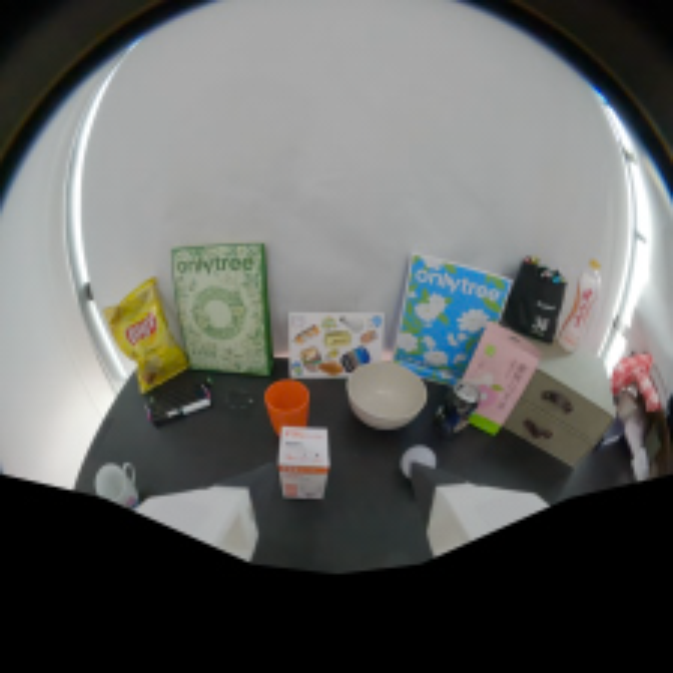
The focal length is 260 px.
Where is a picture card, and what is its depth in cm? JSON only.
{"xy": [334, 344], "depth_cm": 57.5}
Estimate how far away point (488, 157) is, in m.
0.365
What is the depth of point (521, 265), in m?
0.472
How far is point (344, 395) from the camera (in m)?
0.552
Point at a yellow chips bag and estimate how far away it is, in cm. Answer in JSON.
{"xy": [145, 334], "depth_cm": 47.0}
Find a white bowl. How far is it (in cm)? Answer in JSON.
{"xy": [386, 395], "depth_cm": 53.4}
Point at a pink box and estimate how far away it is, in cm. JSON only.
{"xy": [500, 377], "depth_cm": 43.6}
